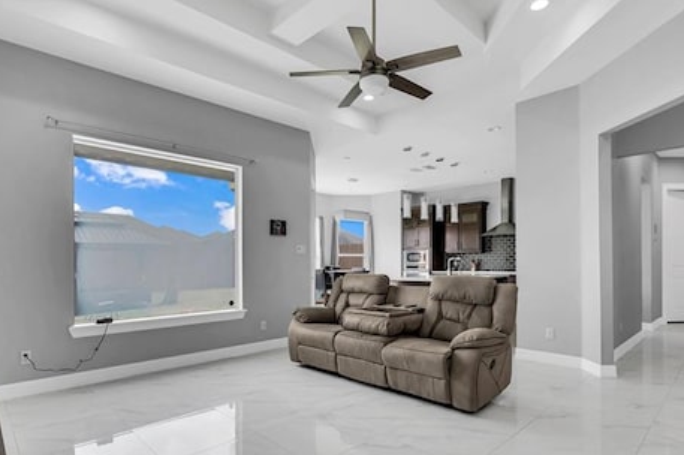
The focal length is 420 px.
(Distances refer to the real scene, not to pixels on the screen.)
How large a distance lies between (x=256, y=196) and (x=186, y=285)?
1.36 metres

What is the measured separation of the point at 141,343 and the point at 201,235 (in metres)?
1.29

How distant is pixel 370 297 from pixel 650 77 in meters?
3.03

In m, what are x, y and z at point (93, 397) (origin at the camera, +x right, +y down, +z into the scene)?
(-2.04, 1.40, 3.25)

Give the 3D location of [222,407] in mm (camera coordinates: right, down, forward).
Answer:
(-919, 1383, 3057)

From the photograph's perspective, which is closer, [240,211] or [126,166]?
[126,166]

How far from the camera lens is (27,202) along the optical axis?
3386 mm

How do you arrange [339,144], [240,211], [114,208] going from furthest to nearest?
[339,144]
[240,211]
[114,208]

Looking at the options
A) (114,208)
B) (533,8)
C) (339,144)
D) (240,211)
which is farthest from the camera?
(339,144)

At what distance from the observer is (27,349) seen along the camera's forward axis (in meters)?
3.28

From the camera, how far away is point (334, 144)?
6325 millimetres

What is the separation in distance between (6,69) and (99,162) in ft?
3.10

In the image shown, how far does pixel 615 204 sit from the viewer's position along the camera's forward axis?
14.9ft

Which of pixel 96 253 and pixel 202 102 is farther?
pixel 202 102

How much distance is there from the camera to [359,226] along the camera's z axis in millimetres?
10988

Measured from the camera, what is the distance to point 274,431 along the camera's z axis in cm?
265

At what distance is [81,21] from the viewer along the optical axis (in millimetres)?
3261

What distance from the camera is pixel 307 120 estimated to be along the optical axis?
524 centimetres

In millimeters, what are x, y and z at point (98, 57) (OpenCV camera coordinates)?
(-2112, -1453, 3641)

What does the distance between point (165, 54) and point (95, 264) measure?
1986 millimetres

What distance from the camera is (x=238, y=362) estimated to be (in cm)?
443

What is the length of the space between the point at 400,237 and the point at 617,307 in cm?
577
